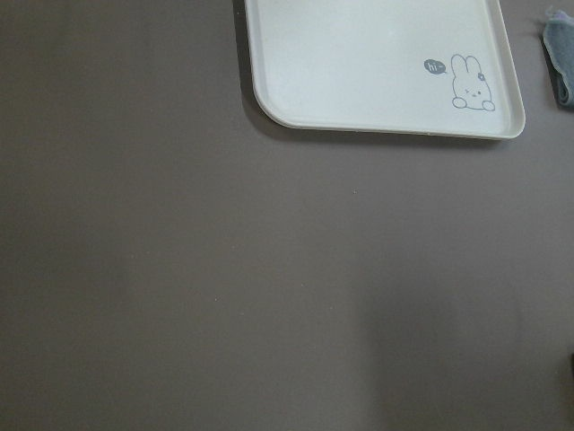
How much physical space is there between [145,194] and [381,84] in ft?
0.792

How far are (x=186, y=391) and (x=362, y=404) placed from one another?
136 millimetres

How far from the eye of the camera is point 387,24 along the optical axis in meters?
0.415

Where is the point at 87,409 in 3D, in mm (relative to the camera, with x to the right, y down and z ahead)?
(-121, 117, 253)

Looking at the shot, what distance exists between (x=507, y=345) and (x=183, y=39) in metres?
0.392

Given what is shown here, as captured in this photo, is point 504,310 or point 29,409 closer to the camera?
point 29,409

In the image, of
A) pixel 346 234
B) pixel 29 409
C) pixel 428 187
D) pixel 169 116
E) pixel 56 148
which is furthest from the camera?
pixel 428 187

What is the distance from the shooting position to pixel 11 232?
257 millimetres

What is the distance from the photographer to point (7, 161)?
10.40 inches

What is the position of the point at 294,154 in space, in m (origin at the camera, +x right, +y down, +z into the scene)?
(0.006, -0.052, 0.345)

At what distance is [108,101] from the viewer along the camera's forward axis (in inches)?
11.67

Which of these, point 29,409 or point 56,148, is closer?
point 29,409

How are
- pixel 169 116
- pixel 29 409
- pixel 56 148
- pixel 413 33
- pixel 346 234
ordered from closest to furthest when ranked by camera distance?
pixel 29 409, pixel 56 148, pixel 169 116, pixel 346 234, pixel 413 33

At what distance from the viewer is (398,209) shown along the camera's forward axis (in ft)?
1.228

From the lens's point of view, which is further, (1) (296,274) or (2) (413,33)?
(2) (413,33)

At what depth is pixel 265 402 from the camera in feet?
0.965

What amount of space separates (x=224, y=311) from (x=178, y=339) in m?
0.037

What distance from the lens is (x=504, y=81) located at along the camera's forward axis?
466 mm

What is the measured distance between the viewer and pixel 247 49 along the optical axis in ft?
1.144

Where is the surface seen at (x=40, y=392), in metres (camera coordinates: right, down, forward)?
(-0.146, 0.103, 0.245)

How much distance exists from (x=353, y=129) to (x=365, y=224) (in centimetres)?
8.4

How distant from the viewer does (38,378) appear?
0.246 meters

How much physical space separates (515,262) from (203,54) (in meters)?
0.352
